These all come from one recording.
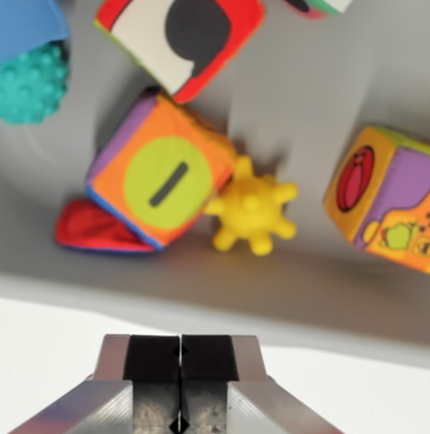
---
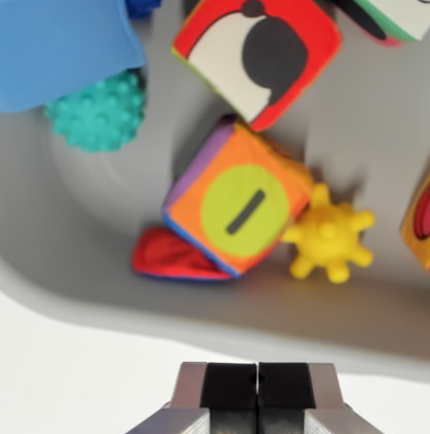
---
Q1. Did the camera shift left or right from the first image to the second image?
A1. left

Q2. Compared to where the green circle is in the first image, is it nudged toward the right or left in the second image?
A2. right

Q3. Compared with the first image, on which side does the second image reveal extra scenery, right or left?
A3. left

